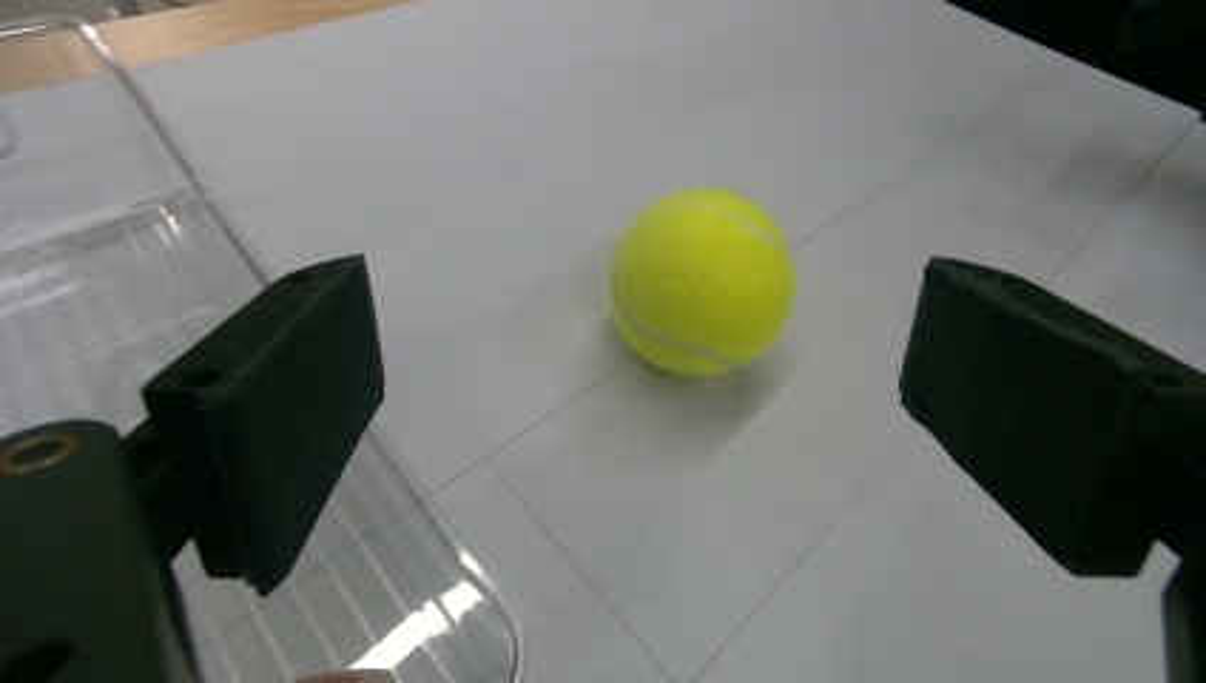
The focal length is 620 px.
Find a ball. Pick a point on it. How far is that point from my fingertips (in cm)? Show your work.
Where the fingertips would meet: at (630, 315), depth ≈ 10.8 cm
Ball: at (701, 283), depth ≈ 19.6 cm
Ahead = object depth − fingertip depth = 19.6 − 10.8 = 8.8 cm
Right of the fingertips ≈ 2.6 cm
Down from the fingertips ≈ -1.4 cm
Total distance = √(ahead² + right² + down²) = √(8.8² + 2.6² + (-1.4)²) = 9.3 cm
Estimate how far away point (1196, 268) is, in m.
0.332
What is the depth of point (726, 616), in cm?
18.5
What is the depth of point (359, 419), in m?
0.092
